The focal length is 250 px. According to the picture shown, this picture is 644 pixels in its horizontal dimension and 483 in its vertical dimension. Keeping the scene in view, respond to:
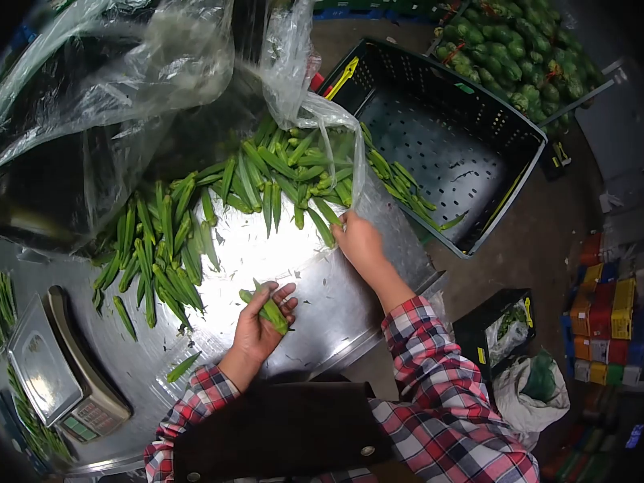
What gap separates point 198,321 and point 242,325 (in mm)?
135

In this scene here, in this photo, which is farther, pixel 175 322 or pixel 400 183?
pixel 400 183

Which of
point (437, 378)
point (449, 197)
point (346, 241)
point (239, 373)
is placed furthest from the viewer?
point (449, 197)

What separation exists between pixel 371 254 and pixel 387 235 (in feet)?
0.471

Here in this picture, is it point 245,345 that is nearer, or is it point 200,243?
point 245,345

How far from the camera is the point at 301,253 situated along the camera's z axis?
1.526ft

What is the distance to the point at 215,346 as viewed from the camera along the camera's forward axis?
0.403 meters

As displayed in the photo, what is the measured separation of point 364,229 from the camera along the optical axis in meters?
0.401

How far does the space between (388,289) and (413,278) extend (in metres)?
0.165

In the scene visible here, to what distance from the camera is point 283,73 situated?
0.992 ft

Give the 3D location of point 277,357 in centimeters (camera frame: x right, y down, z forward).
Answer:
(-8.6, 21.8, 42.7)

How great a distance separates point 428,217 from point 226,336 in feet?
2.213

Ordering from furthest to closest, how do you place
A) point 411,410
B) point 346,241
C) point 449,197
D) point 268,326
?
1. point 449,197
2. point 346,241
3. point 268,326
4. point 411,410

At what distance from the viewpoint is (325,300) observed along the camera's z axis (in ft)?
1.511

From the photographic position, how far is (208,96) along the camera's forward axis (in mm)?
248

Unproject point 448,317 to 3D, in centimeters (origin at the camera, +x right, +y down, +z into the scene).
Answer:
(77.3, 46.9, 132.4)

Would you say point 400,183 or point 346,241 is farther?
point 400,183

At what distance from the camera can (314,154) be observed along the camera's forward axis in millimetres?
442

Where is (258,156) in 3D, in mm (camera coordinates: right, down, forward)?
(-122, -161, 443)

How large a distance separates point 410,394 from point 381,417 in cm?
10.6

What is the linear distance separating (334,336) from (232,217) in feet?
0.983

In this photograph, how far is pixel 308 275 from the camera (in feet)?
1.509

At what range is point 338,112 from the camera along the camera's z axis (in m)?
0.382
